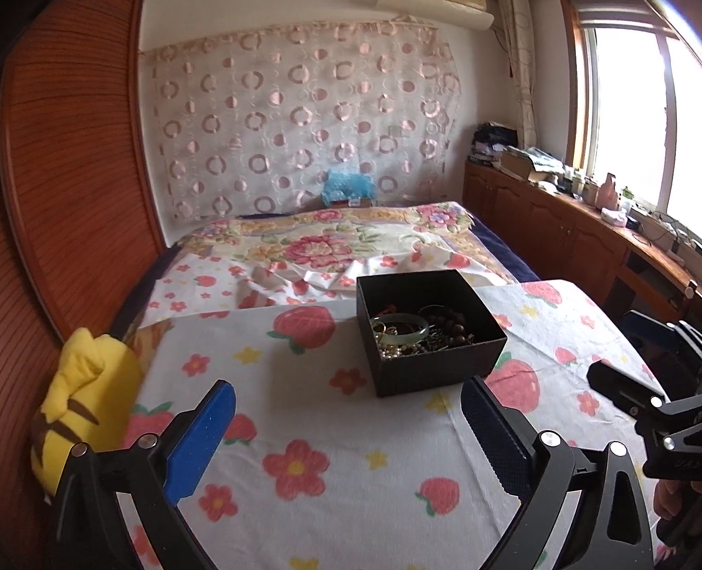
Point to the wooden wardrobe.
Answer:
[65,173]

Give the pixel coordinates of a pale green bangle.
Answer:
[402,325]

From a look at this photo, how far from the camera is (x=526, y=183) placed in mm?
1410

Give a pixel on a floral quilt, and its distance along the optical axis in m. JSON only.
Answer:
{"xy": [331, 247], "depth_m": 1.131}

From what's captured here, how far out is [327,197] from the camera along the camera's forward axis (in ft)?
6.390

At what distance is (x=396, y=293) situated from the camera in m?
0.337

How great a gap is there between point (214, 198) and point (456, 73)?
2071 mm

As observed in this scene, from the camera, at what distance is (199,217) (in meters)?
1.913

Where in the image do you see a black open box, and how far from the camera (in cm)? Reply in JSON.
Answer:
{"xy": [430, 331], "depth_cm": 30.4}

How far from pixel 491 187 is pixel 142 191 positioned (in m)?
2.108

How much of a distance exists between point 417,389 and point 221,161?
2.046 m

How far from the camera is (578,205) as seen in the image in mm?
1118

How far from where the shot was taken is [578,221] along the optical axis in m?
1.064

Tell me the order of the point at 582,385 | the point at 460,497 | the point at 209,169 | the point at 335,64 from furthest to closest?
the point at 209,169
the point at 335,64
the point at 582,385
the point at 460,497

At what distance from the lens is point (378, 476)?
0.185 m

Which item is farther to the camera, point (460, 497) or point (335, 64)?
point (335, 64)

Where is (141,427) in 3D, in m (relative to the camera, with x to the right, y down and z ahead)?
(-0.217, 0.143, 0.202)

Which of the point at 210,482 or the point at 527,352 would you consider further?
the point at 527,352

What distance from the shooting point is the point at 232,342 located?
31.2cm

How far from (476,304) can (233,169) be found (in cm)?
198.8

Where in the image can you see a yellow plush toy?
[81, 412]

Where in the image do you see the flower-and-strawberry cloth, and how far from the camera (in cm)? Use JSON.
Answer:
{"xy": [313, 430], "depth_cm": 22.1}

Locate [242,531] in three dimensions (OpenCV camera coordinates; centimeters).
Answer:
(-8.2, 18.3, 13.8)
